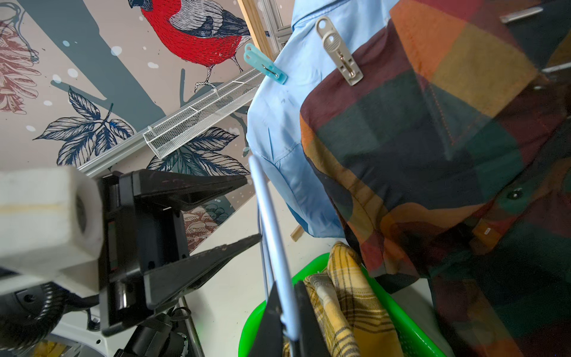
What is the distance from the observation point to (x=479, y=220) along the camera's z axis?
28.3cm

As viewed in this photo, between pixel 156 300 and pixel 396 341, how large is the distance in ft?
1.008

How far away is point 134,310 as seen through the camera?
0.131 meters

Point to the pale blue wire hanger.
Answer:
[265,216]

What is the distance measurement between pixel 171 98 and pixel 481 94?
0.678 metres

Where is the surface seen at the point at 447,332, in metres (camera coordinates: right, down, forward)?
(0.274, 0.248, 0.340)

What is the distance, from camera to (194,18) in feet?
1.860

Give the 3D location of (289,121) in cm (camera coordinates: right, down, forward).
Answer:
(0.4, -7.2, 28.0)

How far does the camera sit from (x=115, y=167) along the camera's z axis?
1.827 ft

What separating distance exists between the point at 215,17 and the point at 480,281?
2.793ft

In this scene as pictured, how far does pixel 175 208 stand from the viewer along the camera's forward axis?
0.602 feet

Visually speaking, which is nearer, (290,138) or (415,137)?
(415,137)

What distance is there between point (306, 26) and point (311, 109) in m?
0.090

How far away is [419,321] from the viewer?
1.211 feet

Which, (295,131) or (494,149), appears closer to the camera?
(494,149)

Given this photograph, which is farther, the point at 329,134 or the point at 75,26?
the point at 75,26

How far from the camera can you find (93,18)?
455mm

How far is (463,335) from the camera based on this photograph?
323mm
